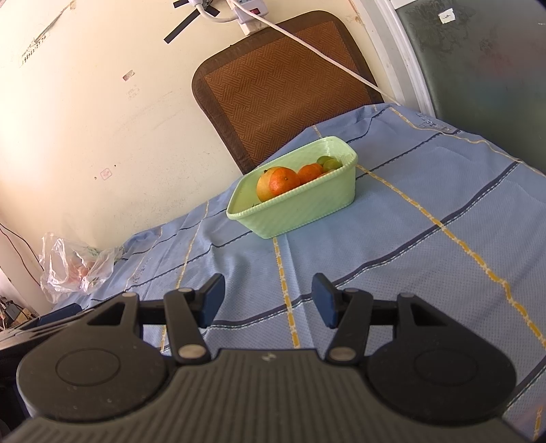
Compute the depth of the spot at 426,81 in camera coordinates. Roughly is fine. 40 centimeters.
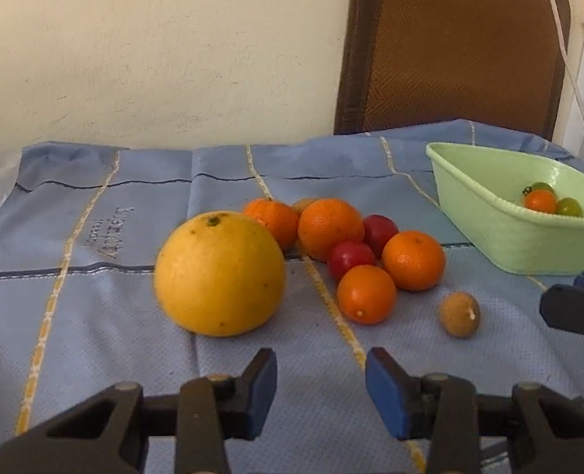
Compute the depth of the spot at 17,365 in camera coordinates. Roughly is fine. 16 centimeters.
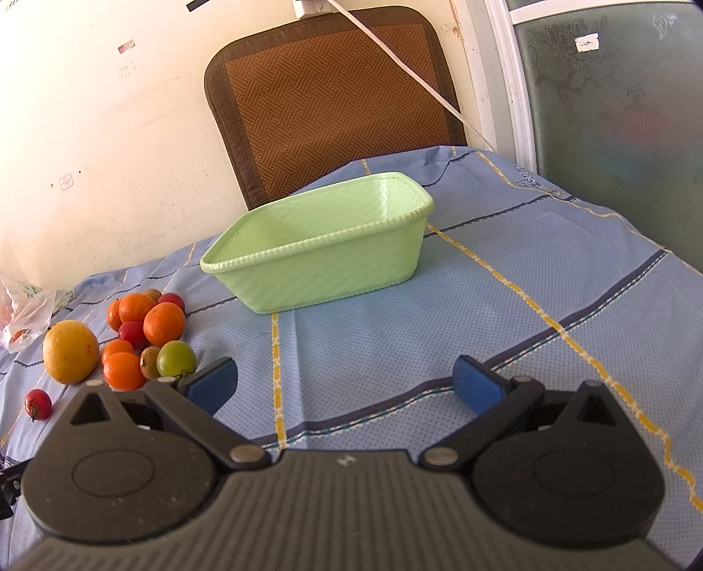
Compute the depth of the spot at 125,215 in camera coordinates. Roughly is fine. 47 centimeters.
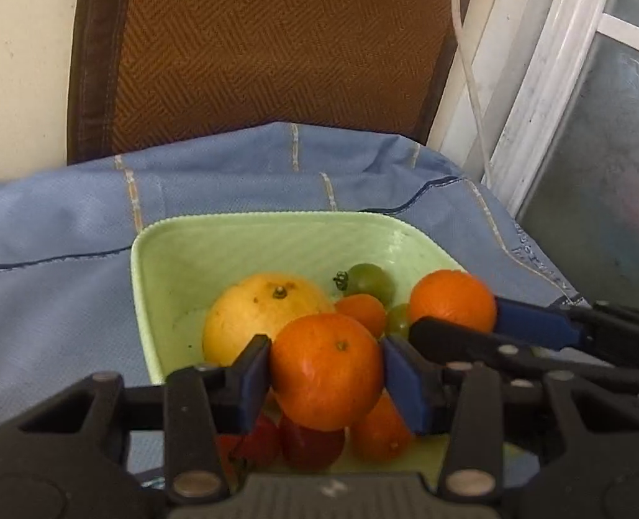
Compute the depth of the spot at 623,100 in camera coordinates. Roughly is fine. 38 centimeters.
